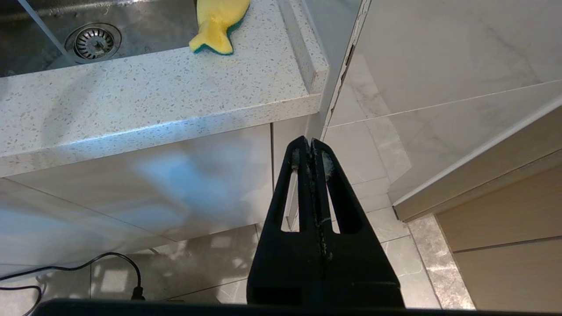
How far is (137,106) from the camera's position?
0.961 ft

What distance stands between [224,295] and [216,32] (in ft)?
3.03

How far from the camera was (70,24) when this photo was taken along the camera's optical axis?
0.62 m

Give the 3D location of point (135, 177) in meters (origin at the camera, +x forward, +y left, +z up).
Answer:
(0.430, 0.221, -0.025)

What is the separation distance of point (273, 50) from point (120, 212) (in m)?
0.46

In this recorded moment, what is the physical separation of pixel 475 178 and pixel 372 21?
2.142 feet

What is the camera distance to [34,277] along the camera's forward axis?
0.98m

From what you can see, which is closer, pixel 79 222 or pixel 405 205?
pixel 79 222

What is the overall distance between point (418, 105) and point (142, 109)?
0.32m

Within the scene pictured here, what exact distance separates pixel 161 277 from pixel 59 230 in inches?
19.19

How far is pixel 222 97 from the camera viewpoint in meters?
0.30

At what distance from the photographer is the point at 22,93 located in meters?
0.30

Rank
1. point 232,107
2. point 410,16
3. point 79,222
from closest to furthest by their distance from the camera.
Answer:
point 410,16, point 232,107, point 79,222

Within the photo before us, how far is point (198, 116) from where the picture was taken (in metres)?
0.29

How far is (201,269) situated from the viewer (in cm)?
100.2

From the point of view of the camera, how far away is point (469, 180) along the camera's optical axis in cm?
70.5

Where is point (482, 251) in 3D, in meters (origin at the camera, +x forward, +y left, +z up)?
(0.888, -0.633, -0.285)

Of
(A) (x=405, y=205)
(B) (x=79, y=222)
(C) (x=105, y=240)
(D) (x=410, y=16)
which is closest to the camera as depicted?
(D) (x=410, y=16)

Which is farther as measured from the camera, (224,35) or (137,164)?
(137,164)

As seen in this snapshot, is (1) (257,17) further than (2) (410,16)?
Yes

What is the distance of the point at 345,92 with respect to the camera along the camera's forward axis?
0.27 meters

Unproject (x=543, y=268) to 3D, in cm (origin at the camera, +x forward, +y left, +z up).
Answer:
(70.9, -65.8, -27.0)

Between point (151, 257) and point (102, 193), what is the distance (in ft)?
2.10
